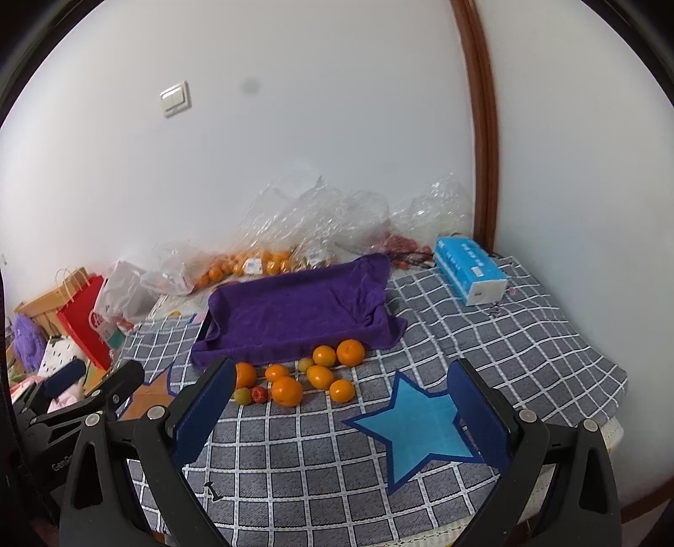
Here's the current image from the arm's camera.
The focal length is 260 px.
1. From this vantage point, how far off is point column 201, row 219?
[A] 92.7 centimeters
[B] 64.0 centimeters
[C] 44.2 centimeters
[B]
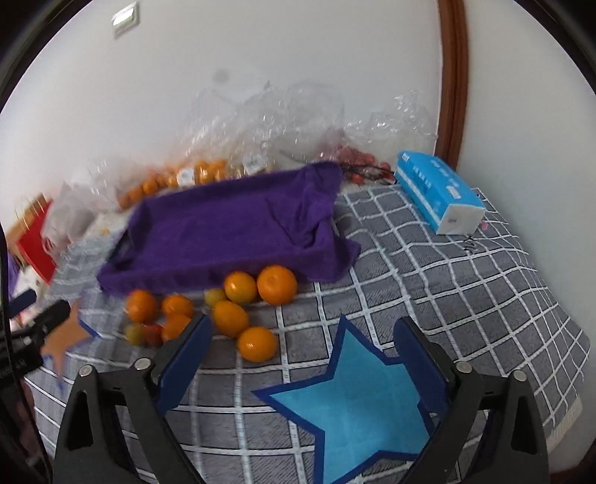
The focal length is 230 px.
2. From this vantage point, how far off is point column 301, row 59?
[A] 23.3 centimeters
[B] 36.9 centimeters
[B]
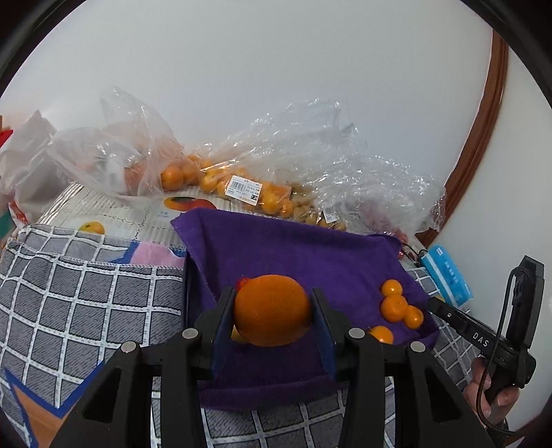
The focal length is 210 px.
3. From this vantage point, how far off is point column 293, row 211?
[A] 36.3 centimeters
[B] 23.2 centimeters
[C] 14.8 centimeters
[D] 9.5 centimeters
[A]
